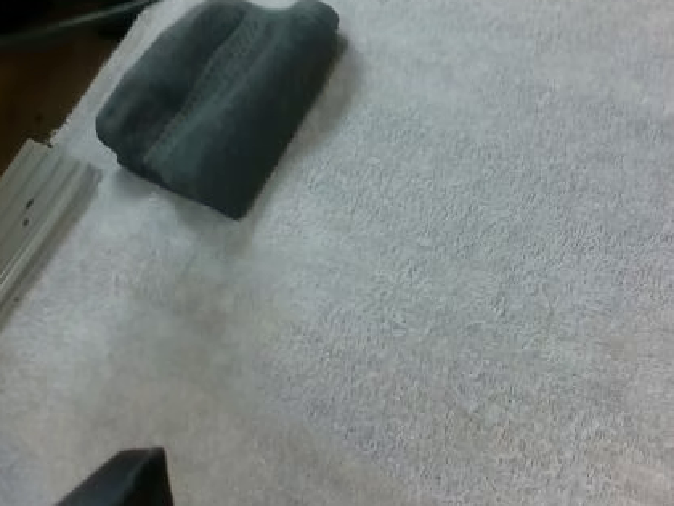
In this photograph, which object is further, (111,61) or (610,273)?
(111,61)

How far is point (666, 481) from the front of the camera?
1.448ft

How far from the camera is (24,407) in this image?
641 millimetres

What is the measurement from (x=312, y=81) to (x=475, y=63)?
0.356 ft

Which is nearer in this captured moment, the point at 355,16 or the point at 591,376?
the point at 591,376

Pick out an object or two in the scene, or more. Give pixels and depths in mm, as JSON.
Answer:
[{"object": "folded towel", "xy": [219, 98], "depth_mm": 633}]

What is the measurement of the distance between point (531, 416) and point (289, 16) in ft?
1.02

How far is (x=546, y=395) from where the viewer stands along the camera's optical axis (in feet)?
1.60

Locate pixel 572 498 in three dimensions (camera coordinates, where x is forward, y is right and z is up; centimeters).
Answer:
(46.1, 11.2, -11.7)

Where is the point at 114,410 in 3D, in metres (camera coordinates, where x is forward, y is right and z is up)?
(0.607, -0.138, -0.098)

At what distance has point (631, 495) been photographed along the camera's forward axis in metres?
0.45

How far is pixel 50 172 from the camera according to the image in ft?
2.38

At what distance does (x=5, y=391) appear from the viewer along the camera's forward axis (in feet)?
2.15

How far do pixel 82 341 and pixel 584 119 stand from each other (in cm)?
34.7

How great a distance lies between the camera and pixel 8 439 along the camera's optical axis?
24.97 inches

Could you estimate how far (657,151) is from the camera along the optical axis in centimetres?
52.6

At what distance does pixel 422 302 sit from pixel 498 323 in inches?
1.89
